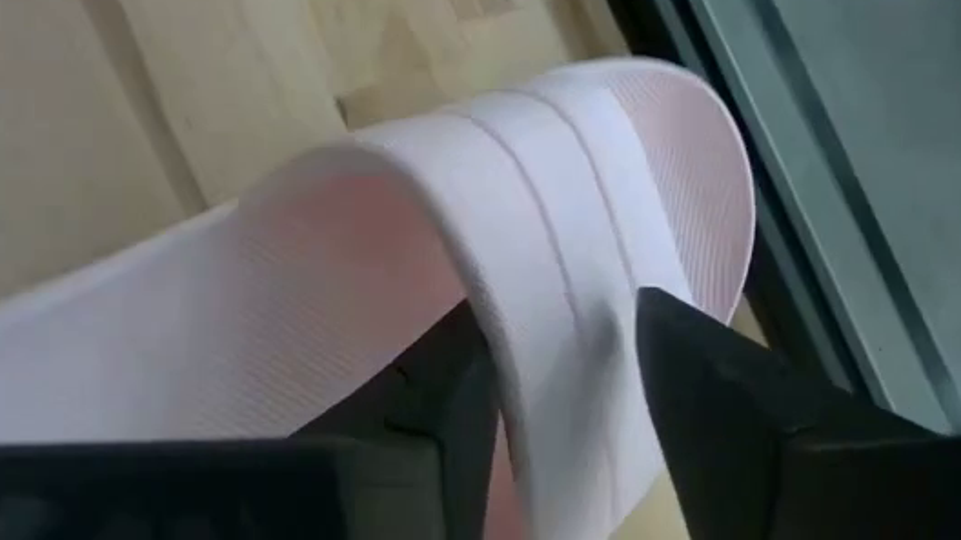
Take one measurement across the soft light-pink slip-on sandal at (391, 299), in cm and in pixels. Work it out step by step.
Real span: about 16.3 cm
Opposite edges: (13, 299), (738, 299)
Apparent span = 738 - 13 = 725 px
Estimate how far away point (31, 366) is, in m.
0.109
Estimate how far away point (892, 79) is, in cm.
165.2
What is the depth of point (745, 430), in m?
0.069
